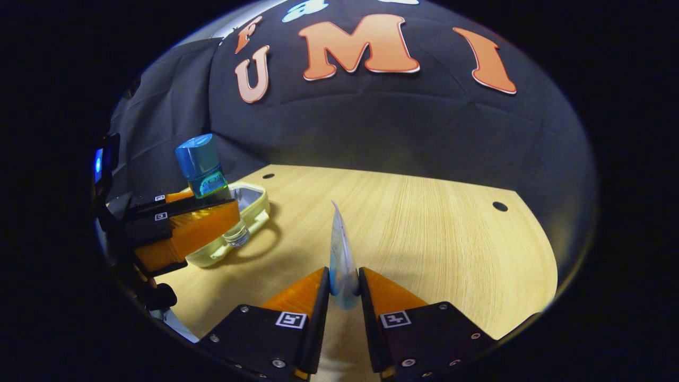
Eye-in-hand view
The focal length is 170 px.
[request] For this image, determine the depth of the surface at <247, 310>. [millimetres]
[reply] 61 mm
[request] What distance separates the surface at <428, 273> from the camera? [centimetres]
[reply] 22.7 cm
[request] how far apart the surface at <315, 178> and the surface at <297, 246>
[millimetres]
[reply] 338 mm
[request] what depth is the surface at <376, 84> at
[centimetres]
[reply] 37.1 cm
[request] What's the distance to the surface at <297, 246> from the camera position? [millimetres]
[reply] 314 mm
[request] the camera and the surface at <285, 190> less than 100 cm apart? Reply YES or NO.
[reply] YES
